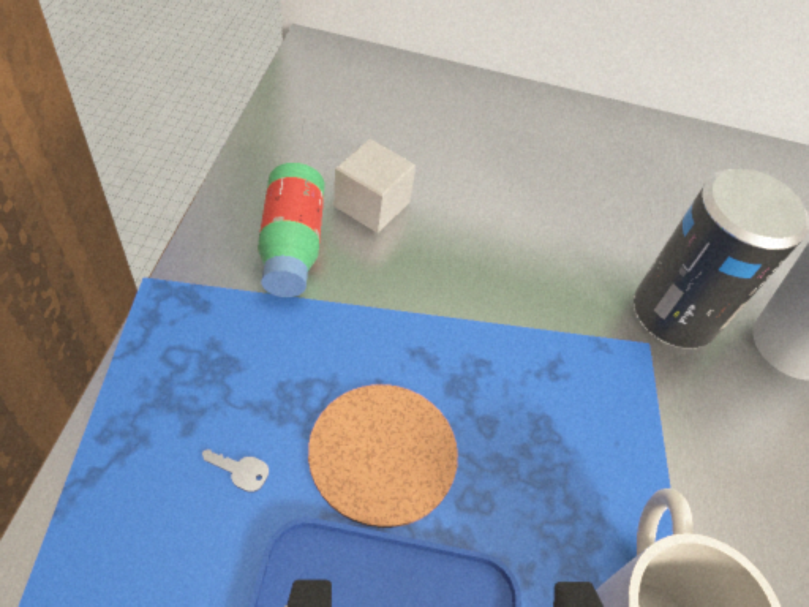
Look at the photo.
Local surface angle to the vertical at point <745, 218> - 89°
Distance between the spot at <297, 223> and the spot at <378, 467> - 174 mm
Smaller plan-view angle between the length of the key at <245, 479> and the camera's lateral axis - 23°
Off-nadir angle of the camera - 36°
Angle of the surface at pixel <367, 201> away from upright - 0°
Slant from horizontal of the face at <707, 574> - 89°
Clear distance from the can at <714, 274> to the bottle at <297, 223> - 236 mm
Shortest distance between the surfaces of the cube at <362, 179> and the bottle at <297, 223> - 7 mm
